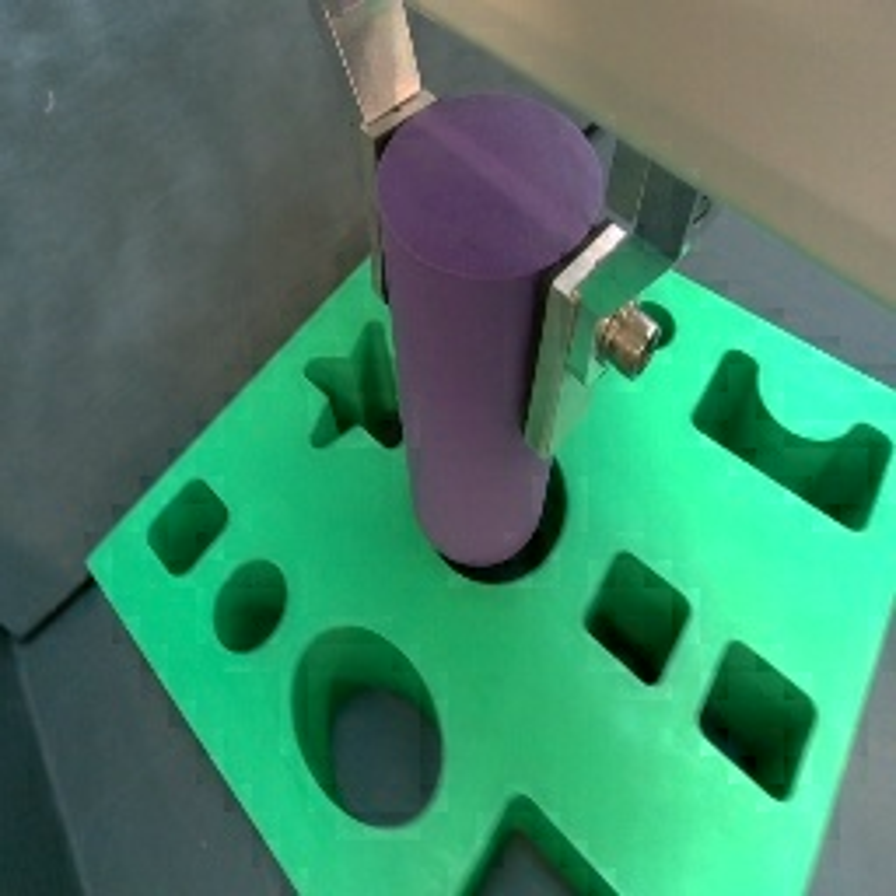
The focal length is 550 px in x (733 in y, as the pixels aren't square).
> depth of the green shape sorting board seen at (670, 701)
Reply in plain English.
From where the picture was taken, the green shape sorting board seen at (670, 701) is about 16.2 cm away.
